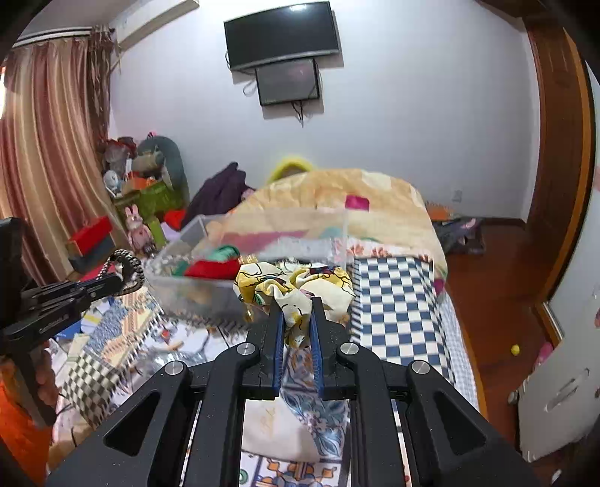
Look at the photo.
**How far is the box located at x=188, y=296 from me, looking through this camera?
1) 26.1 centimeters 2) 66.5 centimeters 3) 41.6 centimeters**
1)

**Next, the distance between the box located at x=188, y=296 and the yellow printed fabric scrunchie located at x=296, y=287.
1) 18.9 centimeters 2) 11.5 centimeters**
1)

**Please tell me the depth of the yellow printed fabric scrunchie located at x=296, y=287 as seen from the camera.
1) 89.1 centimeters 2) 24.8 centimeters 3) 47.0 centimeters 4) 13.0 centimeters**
4)

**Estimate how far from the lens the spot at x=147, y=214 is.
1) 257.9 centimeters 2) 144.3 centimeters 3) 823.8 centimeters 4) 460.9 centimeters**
2)

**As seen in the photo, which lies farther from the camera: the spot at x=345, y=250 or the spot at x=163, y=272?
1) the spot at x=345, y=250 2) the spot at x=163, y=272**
2)

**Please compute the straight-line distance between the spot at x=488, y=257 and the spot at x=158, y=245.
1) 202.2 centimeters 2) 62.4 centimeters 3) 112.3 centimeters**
1)

